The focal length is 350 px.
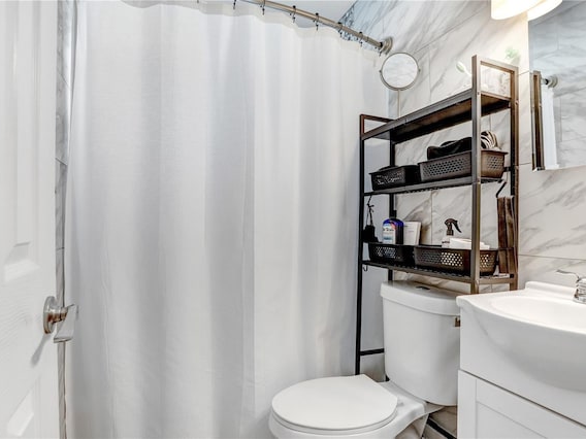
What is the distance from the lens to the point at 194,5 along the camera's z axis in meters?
1.44

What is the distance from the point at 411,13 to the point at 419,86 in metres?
0.37

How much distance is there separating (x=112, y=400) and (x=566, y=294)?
1595mm

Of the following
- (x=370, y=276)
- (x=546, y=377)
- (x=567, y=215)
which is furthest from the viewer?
(x=370, y=276)

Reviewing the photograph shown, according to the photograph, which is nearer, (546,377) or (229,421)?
(546,377)

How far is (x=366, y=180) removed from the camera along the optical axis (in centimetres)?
179

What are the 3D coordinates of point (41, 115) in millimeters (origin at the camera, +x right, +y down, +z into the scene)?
(-411, -170, 581)

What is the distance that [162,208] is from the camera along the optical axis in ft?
4.60

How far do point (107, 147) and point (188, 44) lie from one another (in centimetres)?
52

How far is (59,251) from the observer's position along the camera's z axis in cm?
131

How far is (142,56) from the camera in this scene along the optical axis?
1383 millimetres

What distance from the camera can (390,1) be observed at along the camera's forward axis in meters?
1.83

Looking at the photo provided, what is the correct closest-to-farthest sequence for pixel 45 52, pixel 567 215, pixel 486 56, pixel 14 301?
pixel 14 301
pixel 45 52
pixel 567 215
pixel 486 56

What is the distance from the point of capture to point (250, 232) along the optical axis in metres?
1.51

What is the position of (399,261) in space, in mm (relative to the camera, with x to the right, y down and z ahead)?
(451, 176, 1477)

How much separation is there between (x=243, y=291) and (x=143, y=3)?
4.01 feet

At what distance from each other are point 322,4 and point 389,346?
6.45ft

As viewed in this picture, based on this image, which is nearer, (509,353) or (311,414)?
(509,353)

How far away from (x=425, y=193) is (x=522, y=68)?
0.60 m

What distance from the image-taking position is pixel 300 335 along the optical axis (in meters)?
1.63

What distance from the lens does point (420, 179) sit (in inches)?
55.4

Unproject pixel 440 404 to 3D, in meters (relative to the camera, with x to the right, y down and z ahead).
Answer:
(0.54, 0.68, 1.28)

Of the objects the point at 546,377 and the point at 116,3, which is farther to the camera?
the point at 116,3
